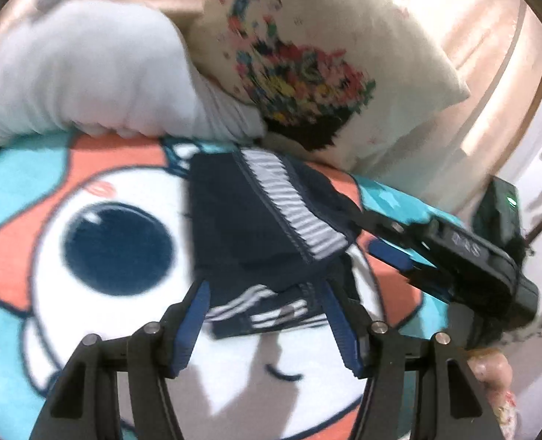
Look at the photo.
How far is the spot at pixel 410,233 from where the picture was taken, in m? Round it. 0.14 m.
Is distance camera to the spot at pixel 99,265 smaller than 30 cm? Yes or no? Yes.
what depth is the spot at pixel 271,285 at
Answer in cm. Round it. 14 cm.
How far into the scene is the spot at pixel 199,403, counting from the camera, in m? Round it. 0.10 m.
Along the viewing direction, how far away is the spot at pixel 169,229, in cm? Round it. 18 cm.
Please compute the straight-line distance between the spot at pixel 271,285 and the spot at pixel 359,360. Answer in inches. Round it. 3 in.
